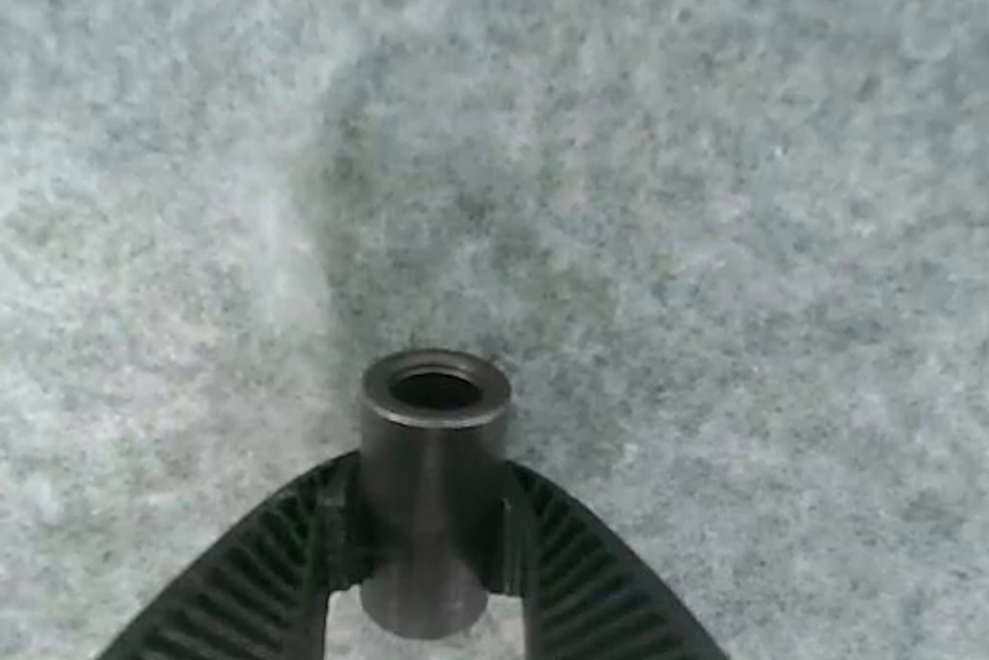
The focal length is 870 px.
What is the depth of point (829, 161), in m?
0.119
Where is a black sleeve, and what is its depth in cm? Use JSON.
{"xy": [428, 462], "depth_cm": 10.6}
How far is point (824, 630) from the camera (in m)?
0.137
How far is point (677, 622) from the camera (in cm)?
9.3
